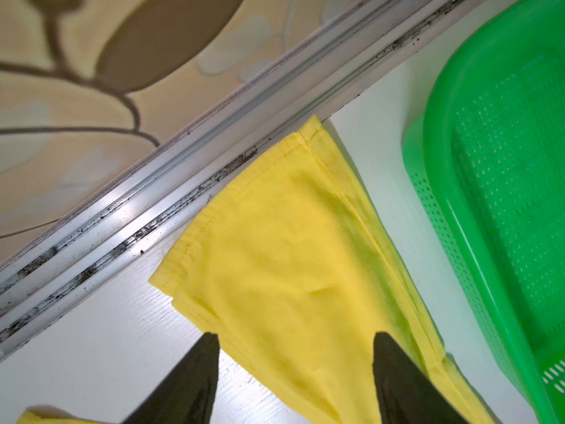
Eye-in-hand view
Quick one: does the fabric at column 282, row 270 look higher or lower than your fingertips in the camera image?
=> higher
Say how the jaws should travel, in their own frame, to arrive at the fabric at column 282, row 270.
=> 1.2 cm left, 6.7 cm down and 12.6 cm forward
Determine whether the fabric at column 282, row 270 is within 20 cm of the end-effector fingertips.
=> yes
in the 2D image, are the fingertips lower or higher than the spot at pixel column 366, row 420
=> higher
